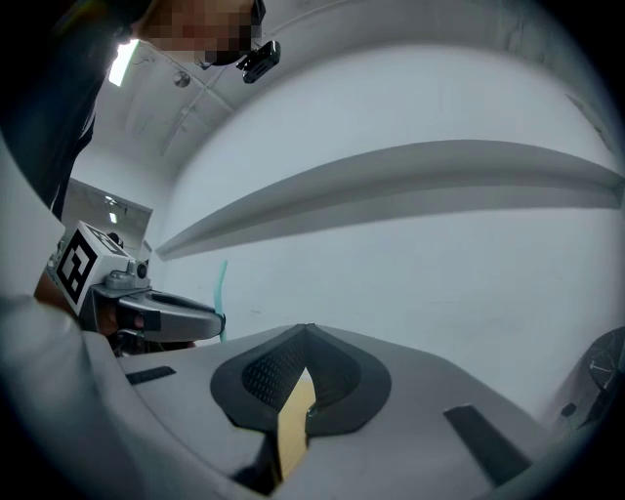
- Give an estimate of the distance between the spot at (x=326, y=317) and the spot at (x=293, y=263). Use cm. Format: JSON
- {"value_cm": 24.4}
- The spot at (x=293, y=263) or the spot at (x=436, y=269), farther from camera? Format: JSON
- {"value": "spot at (x=293, y=263)"}
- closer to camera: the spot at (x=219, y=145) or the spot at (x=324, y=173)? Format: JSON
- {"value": "spot at (x=324, y=173)"}
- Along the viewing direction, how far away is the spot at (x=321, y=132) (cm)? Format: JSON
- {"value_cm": 47.5}
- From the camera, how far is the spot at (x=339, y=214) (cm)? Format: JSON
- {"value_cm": 54.3}
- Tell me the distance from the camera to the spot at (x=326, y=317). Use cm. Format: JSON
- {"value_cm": 48.3}
